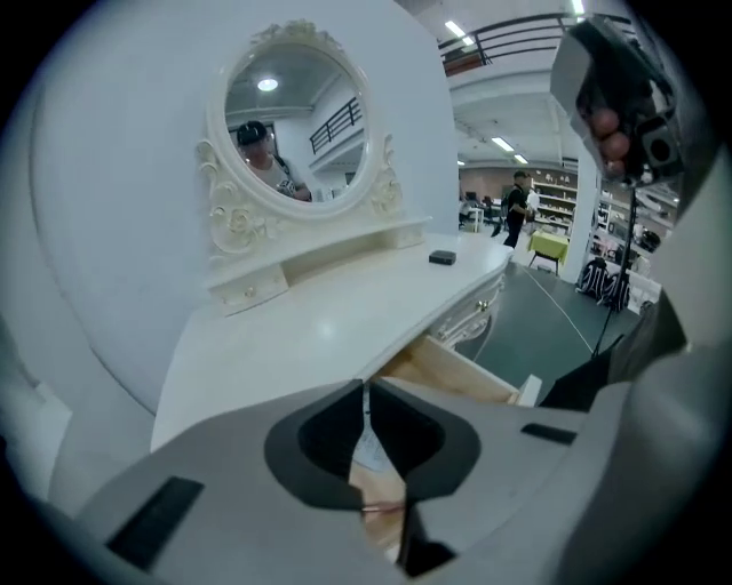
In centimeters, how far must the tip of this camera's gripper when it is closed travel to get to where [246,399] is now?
19.2

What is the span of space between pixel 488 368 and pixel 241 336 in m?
1.203

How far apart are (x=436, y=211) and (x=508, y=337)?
3.317ft

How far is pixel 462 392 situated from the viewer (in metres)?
0.260

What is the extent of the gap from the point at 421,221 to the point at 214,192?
633 millimetres

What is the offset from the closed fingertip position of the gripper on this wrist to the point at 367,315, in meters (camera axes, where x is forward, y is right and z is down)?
(0.186, -0.001, -0.016)

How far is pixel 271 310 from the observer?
353 mm

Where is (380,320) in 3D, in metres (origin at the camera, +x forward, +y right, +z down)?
(0.280, 0.027, 0.043)

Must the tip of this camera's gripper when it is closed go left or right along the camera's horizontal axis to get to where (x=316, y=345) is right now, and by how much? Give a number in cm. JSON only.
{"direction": "left", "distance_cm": 8.0}

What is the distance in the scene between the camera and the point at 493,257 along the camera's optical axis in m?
0.439

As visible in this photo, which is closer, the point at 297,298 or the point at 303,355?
the point at 303,355

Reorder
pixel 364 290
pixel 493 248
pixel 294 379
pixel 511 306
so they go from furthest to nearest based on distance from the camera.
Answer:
pixel 511 306
pixel 493 248
pixel 364 290
pixel 294 379

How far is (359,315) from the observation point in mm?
299

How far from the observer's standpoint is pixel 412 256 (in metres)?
0.516

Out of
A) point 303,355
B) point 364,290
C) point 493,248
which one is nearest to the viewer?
point 303,355

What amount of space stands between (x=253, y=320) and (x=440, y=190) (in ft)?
3.310

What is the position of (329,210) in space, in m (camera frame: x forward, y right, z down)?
(0.505, -0.106, -0.261)

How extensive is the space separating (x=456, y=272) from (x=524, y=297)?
1.661m

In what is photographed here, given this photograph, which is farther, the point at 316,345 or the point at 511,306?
the point at 511,306

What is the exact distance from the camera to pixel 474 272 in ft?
1.231

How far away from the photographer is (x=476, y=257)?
1.483 feet

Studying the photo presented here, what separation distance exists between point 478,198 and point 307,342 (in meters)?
6.487

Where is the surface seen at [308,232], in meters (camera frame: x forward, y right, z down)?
(0.496, -0.168, -0.188)

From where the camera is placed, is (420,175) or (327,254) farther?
(420,175)

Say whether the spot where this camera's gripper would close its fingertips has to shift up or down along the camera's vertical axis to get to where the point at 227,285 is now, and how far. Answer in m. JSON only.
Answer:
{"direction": "up", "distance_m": 0.073}

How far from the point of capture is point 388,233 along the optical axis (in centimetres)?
58.6

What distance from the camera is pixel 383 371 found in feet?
1.112
